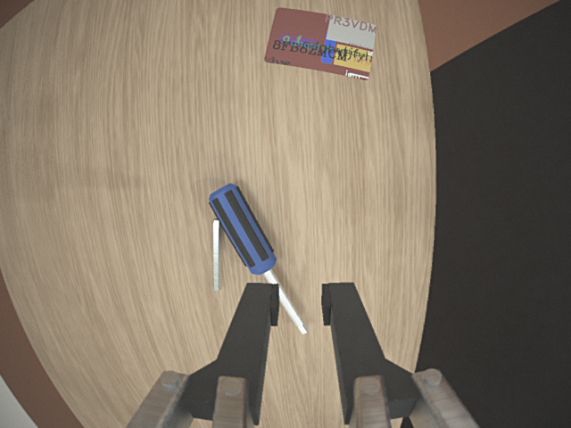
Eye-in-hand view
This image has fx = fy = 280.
Q1. Straight-line distance, the card at (321, 43) to the screwdriver at (250, 241)?
A1. Just about 0.169m.

Q2. Is the screwdriver at (250, 241) more than 0.1m from where the picture was taken?
A2. Yes.

Q3. What's the distance from my viewpoint to the card at (321, 43)?
A3. Close to 0.194m.

Q4. What's the front-to-back distance from the spot at (313, 176) to the spot at (444, 190), relative to the camera?
A4. Roughly 0.607m.

Q5. How far does the camera sit from the spot at (271, 0)?
A5. That's 0.188m.

Q6. How far away from the viewer does the spot at (554, 280) sit?
A6. It's about 0.336m away.

